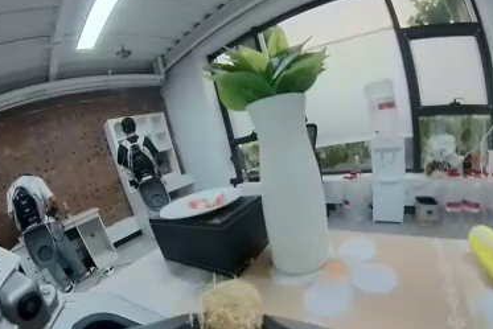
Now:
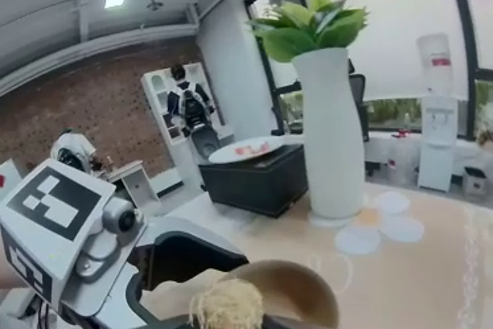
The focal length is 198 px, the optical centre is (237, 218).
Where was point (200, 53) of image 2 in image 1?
[163, 103]
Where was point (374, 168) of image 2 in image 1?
[330, 210]
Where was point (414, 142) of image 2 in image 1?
[365, 181]
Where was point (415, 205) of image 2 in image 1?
[382, 249]
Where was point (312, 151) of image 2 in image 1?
[270, 202]
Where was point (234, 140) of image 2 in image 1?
[192, 190]
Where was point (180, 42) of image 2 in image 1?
[145, 92]
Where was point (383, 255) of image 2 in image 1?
[359, 312]
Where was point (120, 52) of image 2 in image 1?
[86, 96]
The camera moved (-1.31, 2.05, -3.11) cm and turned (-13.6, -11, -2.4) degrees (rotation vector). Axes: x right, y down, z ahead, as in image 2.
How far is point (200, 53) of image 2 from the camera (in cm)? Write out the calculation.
Match in image 1: (163, 103)
Lens distortion: too large to triangulate
Estimated depth ≈ 301.6 cm
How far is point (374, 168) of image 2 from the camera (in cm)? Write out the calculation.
Match in image 1: (330, 210)
Lens distortion: too large to triangulate
Estimated depth ≈ 184.8 cm
